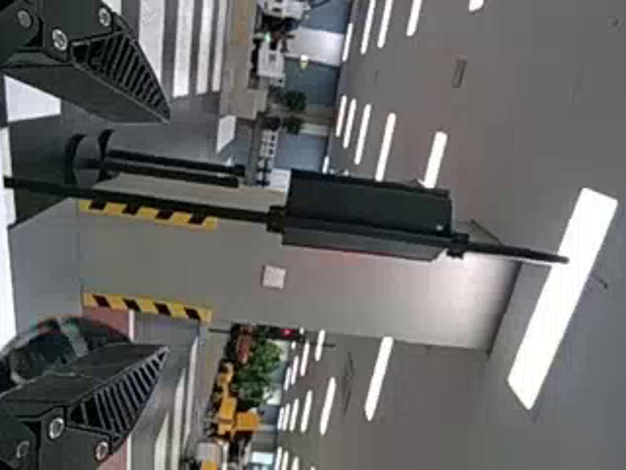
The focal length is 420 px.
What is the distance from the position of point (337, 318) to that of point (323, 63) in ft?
32.910

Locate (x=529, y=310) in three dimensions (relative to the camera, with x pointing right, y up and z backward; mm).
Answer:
(1254, -438, -2428)

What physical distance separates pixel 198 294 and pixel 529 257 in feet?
5.945

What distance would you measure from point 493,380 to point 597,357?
35.39 inches

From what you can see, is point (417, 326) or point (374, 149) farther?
point (374, 149)

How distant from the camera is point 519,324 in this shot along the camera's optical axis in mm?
2508

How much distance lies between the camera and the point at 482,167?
10.614 ft

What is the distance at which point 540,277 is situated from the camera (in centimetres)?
237.4

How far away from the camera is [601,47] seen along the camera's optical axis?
212.3 cm

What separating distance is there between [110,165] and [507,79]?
2.730 metres

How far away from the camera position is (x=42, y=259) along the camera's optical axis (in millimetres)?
2059

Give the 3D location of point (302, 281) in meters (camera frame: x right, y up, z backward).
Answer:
(-0.064, -0.277, -2.560)

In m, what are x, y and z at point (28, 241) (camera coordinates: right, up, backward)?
(-1.292, -0.031, -1.930)

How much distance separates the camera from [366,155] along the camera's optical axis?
7.658m

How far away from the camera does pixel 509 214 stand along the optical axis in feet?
9.121

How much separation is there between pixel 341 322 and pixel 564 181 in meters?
1.513

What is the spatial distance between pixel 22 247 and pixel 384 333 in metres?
2.011

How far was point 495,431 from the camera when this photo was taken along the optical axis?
260.4 cm

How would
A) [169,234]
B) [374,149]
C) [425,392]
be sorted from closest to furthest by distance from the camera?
[169,234] < [425,392] < [374,149]

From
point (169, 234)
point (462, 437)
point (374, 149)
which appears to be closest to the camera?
point (169, 234)

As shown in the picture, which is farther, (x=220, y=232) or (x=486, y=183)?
(x=486, y=183)

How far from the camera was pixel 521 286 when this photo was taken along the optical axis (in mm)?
2543

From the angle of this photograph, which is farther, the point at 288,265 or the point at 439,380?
the point at 439,380
